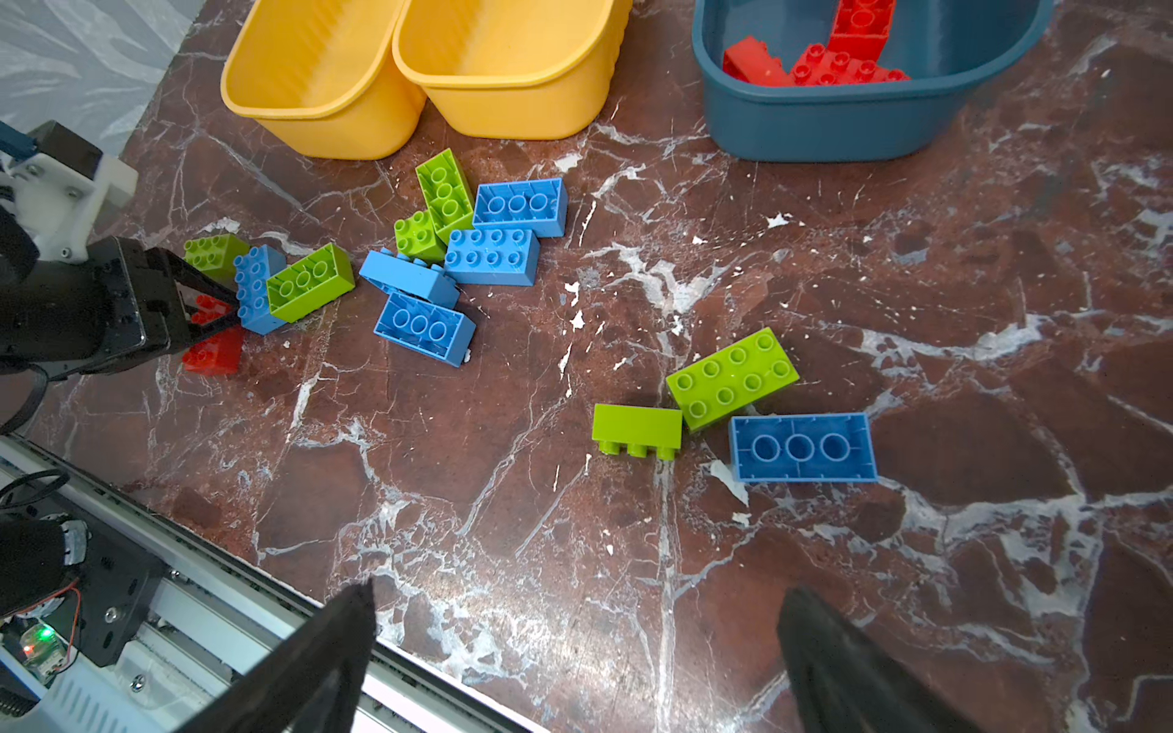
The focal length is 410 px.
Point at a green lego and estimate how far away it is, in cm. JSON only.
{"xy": [645, 429], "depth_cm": 22.3}
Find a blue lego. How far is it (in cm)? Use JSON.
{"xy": [417, 324], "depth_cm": 29.1}
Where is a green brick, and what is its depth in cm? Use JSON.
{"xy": [747, 370], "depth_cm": 22.9}
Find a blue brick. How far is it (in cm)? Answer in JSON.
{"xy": [792, 449], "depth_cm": 22.1}
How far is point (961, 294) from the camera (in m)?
0.23
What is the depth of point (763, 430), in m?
0.22
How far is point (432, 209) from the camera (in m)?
0.31
